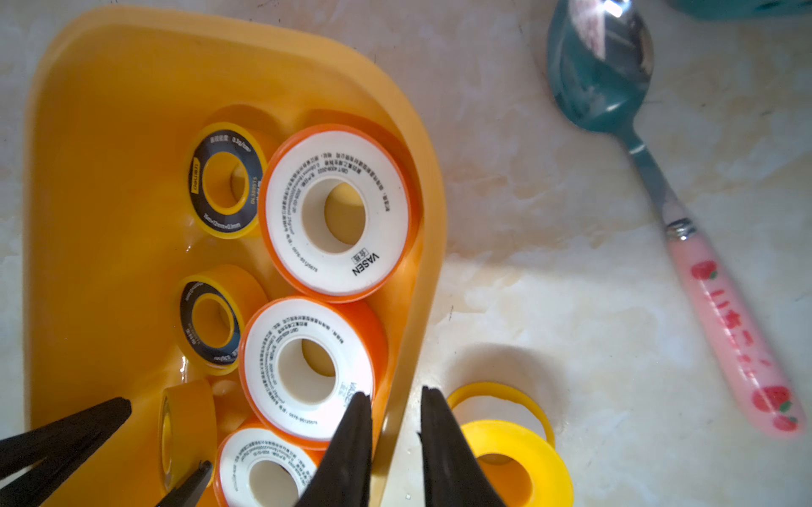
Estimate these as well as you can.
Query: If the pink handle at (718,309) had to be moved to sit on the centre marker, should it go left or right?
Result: Left.
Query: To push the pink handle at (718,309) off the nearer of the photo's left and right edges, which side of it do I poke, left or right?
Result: Left.
